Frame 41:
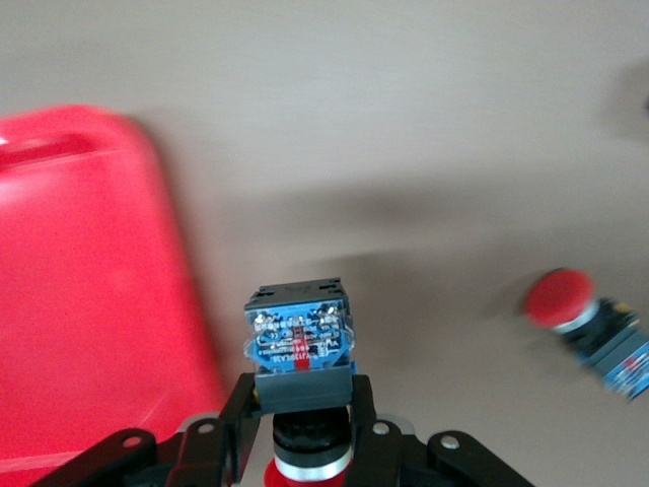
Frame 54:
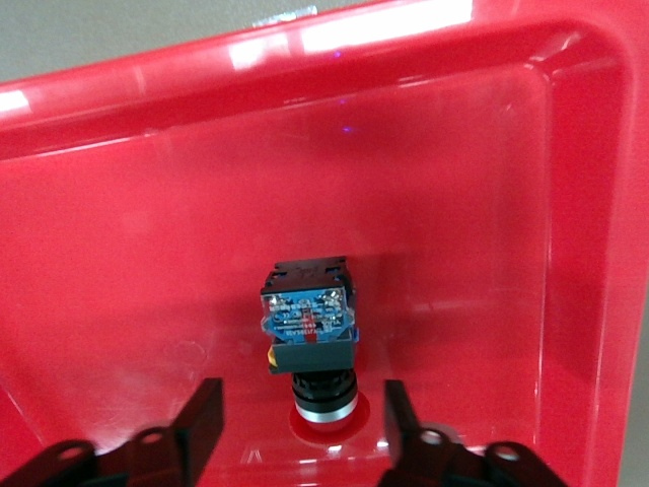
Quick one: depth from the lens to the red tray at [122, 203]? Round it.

approximately 17 cm

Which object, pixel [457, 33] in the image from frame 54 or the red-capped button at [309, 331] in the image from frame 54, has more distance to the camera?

the red-capped button at [309, 331] in the image from frame 54

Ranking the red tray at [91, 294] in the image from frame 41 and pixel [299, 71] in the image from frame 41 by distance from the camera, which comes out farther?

the red tray at [91, 294] in the image from frame 41

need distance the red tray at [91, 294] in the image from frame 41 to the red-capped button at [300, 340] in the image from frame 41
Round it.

approximately 19 cm

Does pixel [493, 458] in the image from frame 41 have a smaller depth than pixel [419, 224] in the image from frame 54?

yes

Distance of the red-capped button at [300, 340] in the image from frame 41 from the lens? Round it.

approximately 14 cm

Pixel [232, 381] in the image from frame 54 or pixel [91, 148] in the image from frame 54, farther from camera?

pixel [232, 381] in the image from frame 54

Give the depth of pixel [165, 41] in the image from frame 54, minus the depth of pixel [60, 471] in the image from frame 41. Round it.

4 cm

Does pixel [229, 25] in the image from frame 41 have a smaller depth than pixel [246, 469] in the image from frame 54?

yes

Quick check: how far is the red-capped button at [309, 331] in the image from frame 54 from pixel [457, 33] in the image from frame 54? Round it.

approximately 12 cm

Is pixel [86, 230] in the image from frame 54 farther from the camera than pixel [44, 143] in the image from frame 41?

no

